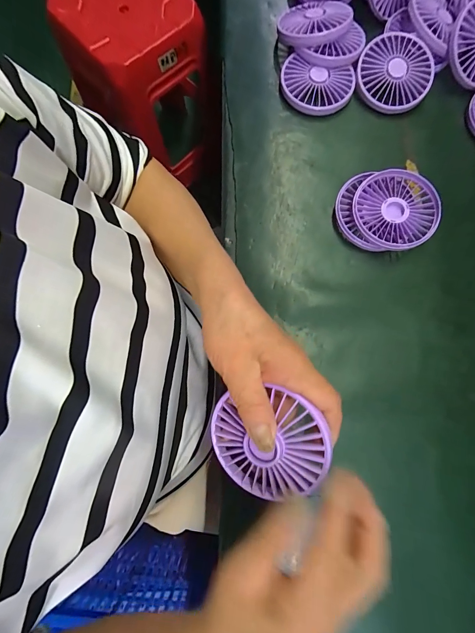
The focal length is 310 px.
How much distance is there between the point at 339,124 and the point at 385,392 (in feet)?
1.041

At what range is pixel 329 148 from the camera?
35.9cm

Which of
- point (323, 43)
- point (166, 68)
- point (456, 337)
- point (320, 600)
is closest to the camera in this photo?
point (320, 600)

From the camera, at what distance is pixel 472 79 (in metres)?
0.357

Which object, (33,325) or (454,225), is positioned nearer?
(33,325)

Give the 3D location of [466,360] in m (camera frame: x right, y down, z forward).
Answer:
(0.241, 0.047, 0.303)

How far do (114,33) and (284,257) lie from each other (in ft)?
2.333

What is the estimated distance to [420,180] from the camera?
31.9cm

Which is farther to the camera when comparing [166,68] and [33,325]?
[166,68]

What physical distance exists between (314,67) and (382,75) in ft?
0.268

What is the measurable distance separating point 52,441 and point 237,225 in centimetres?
26.1

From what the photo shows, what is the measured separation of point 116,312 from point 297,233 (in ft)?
0.697

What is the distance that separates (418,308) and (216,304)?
0.765 ft

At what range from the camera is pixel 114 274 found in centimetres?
21.9

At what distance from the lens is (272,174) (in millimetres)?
358

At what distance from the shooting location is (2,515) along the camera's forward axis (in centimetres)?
16.6

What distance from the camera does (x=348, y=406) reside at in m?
0.311

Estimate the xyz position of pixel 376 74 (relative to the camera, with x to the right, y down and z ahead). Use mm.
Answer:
(168, -289, 364)

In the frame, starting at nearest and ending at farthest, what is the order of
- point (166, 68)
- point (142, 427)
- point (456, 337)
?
point (142, 427) < point (456, 337) < point (166, 68)

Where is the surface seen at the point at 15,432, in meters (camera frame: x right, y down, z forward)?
(-0.111, 0.059, 0.163)

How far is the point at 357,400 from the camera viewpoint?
0.310 m

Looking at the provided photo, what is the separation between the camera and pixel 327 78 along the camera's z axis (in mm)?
364

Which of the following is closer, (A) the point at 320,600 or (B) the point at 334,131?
(A) the point at 320,600
